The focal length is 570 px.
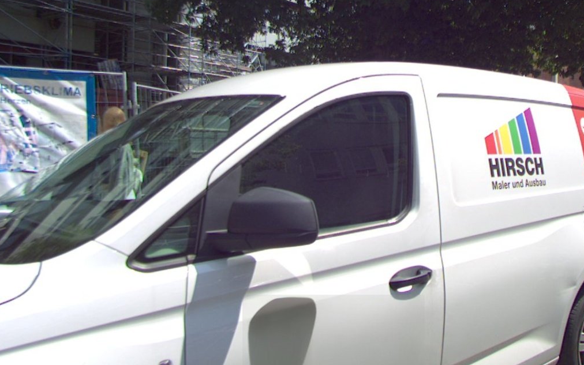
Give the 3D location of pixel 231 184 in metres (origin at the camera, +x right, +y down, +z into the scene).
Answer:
(-0.36, 0.01, 3.58)

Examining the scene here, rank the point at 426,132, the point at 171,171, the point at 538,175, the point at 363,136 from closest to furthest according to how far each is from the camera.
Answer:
the point at 171,171, the point at 363,136, the point at 426,132, the point at 538,175

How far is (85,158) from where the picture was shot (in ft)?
9.80

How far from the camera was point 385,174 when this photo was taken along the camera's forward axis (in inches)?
100

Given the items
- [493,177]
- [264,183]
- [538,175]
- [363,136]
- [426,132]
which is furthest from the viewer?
[264,183]

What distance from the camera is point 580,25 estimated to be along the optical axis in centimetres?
1373

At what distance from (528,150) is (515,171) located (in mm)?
184

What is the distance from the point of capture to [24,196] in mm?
2813

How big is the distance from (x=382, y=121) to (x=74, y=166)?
1572 mm

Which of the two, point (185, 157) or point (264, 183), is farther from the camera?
point (264, 183)

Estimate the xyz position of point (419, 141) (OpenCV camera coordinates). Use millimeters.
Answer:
(524, -162, 2297)

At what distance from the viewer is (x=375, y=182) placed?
8.38 feet

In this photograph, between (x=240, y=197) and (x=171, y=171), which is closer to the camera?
(x=171, y=171)

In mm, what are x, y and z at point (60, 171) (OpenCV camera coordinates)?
(-1094, -56, 2913)

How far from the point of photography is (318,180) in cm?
298

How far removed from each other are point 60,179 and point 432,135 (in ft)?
6.07

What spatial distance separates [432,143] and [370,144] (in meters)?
0.29

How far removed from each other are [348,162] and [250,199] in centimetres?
111

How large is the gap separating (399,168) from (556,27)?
14877 mm

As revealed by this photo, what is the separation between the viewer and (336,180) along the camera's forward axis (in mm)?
3002

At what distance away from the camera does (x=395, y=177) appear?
2414 mm

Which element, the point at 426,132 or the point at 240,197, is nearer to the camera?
the point at 426,132

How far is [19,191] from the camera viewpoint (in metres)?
2.97
